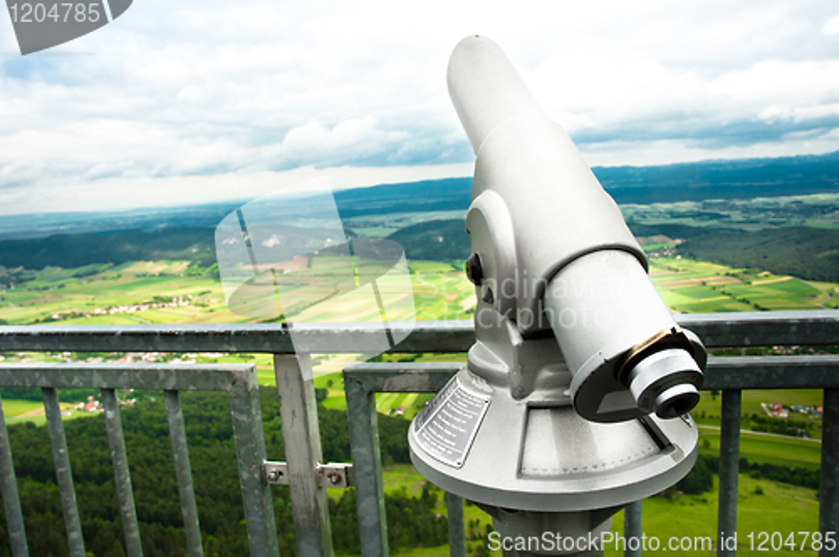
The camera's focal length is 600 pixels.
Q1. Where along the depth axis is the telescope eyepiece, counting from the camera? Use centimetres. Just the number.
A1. 62.3

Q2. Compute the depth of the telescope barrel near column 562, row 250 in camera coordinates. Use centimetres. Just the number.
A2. 69.0

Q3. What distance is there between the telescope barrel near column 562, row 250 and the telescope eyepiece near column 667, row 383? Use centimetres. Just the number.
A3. 18.1

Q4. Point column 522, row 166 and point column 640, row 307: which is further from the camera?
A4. point column 522, row 166

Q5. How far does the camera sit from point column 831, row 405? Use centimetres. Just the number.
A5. 100.9

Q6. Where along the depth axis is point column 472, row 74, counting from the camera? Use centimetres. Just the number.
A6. 93.1

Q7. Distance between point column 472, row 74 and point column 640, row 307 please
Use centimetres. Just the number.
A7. 47.4

